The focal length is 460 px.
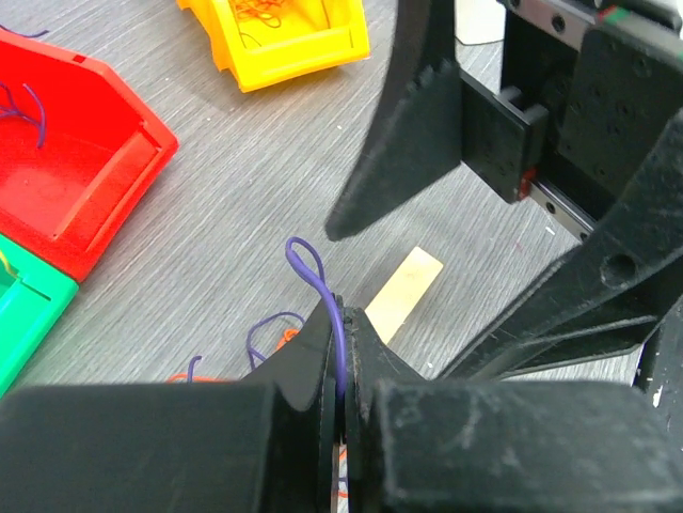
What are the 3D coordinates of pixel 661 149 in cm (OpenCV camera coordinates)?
(7.5, -2.5, 10.5)

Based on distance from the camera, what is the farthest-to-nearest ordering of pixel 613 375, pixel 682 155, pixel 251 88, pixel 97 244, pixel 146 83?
pixel 146 83, pixel 251 88, pixel 613 375, pixel 97 244, pixel 682 155

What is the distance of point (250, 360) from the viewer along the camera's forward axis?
29.1cm

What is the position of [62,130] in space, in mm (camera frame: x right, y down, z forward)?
(-209, -94, 348)

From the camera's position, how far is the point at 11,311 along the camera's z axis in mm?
246

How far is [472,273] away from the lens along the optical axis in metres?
0.343

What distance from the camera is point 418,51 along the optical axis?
17.1cm

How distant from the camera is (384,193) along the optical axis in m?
0.215

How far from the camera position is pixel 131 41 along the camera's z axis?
0.412m

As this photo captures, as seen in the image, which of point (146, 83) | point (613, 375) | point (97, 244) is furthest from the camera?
point (146, 83)

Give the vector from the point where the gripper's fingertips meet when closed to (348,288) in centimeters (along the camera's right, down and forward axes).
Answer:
(0.5, 0.3, 17.5)

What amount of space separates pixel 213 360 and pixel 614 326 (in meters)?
0.224

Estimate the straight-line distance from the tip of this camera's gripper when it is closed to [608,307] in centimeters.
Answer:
9.0

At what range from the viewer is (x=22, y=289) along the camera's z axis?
0.252m

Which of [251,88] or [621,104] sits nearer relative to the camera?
[621,104]

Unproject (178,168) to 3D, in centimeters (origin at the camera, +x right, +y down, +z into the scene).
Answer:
(-12.4, -6.7, 35.4)

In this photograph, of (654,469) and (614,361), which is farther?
(614,361)

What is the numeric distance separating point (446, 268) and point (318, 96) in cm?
19.2

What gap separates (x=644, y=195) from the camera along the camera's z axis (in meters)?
0.112

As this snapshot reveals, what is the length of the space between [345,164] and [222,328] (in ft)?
0.541

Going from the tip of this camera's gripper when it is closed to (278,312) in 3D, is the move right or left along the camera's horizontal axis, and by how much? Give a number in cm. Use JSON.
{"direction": "left", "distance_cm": 4.3}

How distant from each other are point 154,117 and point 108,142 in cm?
5.6

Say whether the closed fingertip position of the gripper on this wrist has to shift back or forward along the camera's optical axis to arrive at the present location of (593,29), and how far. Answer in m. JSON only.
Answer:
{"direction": "back", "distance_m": 0.027}

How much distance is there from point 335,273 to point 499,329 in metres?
0.188

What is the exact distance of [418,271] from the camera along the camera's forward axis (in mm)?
322

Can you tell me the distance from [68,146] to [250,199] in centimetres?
14.1

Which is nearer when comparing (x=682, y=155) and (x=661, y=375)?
(x=682, y=155)
